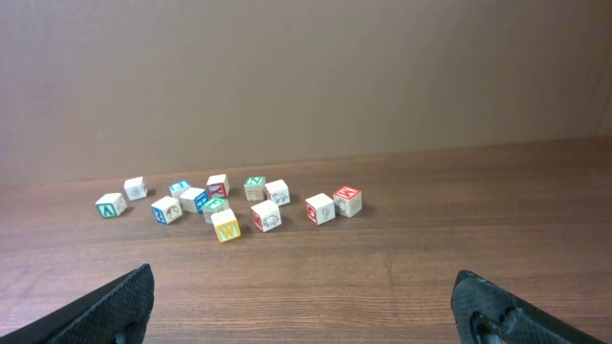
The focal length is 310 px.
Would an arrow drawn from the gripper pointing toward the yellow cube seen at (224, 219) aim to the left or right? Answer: Left
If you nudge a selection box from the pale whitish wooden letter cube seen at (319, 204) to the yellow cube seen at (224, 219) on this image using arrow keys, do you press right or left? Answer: Left
